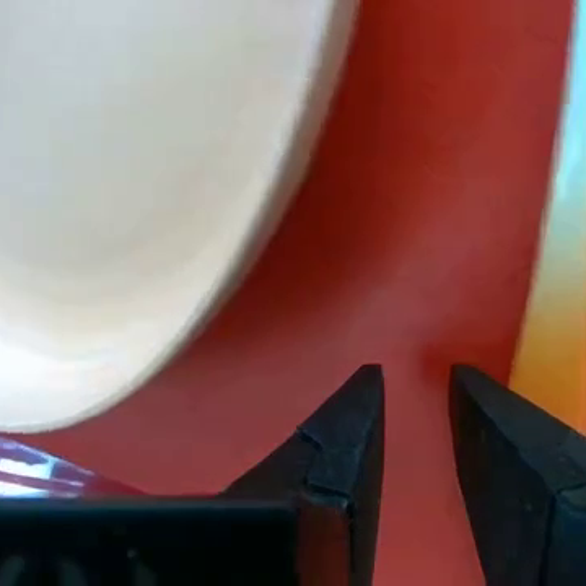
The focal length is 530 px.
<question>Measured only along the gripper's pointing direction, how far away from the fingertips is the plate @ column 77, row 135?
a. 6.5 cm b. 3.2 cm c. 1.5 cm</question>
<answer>a</answer>
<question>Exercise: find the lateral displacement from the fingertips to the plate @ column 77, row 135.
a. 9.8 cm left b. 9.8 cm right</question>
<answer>a</answer>
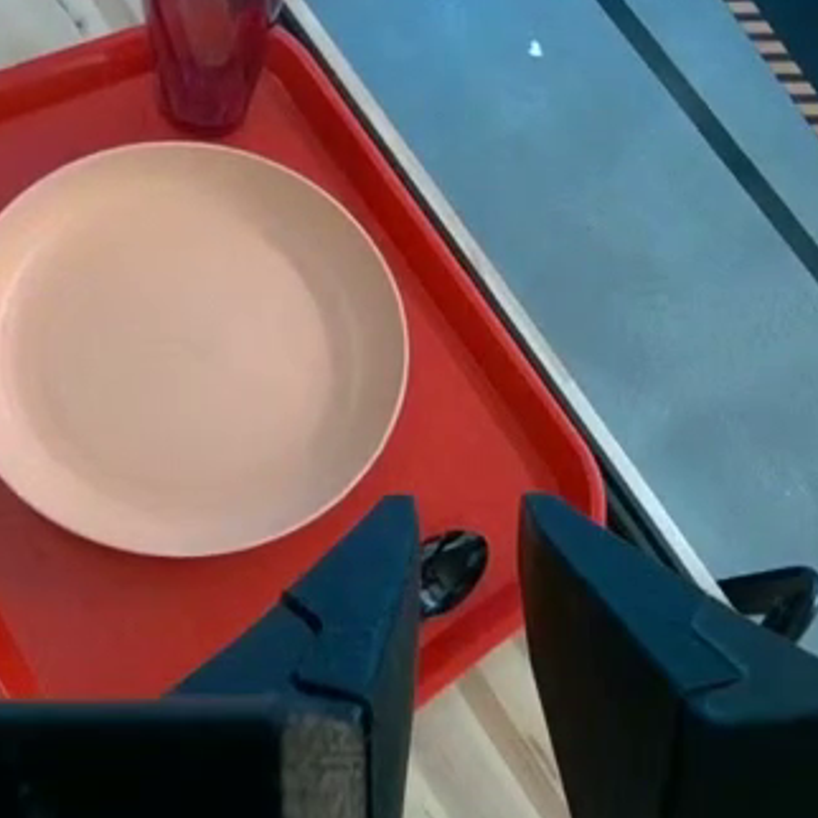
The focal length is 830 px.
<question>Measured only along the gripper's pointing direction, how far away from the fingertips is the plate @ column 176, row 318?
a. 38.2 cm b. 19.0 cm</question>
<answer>a</answer>
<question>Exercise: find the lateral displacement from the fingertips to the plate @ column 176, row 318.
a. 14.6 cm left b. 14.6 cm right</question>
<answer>a</answer>
